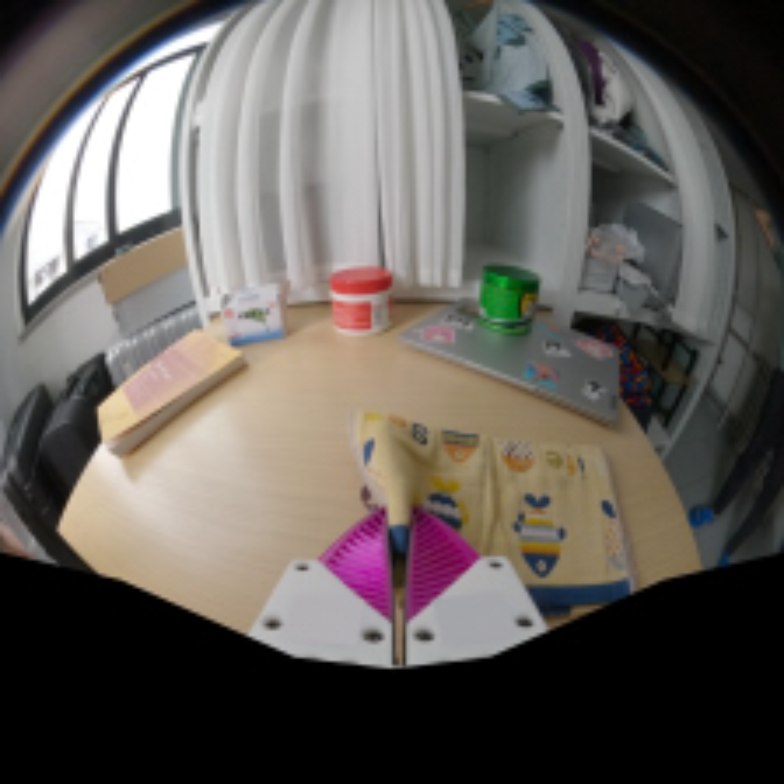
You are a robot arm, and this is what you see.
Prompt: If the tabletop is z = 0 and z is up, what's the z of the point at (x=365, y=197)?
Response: ~20.8 centimetres.

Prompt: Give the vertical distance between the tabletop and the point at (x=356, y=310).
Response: ~4.4 centimetres.

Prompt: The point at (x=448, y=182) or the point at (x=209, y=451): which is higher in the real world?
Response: The point at (x=448, y=182).

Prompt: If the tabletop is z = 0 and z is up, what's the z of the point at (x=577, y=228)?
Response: ~18.6 centimetres.

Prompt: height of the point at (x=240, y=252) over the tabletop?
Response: ~14.2 centimetres.

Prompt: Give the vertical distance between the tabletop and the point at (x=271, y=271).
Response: ~9.3 centimetres.

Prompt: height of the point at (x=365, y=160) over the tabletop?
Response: ~27.7 centimetres.

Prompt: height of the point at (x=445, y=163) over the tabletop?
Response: ~26.9 centimetres.

